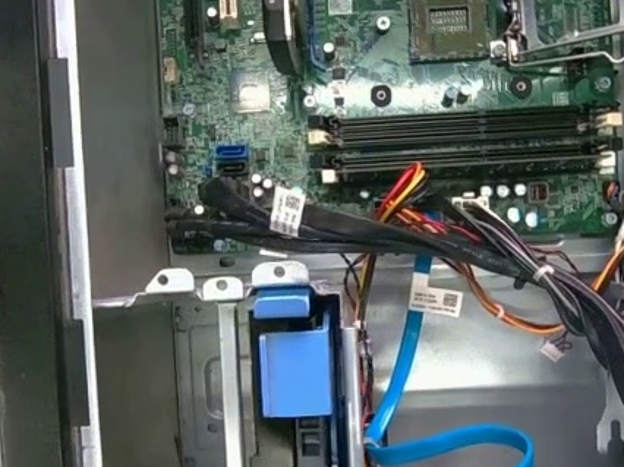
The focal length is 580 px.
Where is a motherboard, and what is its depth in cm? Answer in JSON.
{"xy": [336, 57], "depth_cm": 31.4}
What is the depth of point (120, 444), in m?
0.227
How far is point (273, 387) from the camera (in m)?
0.178
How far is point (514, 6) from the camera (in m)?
0.303
